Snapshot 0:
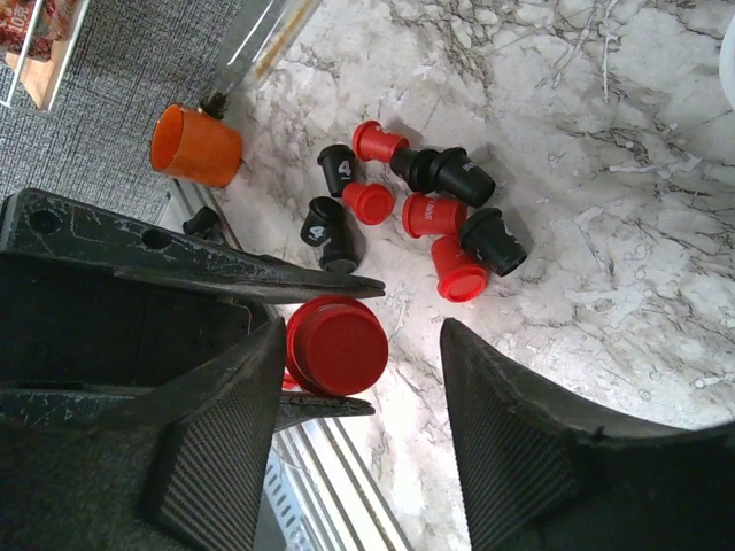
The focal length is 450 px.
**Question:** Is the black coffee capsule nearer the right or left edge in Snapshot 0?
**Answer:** right

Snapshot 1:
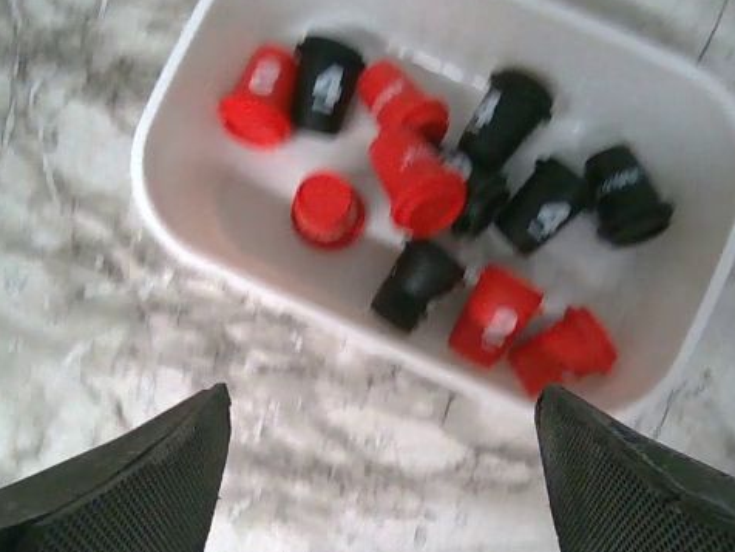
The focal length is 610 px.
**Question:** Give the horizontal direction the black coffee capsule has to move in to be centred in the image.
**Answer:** left

